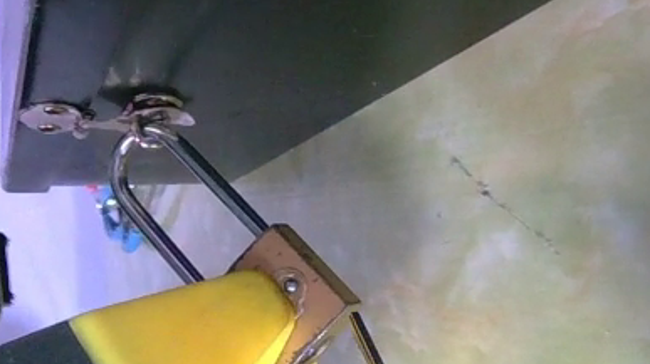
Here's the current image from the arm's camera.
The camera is 3.6 inches above the table.
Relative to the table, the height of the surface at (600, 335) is 0.0 inches.
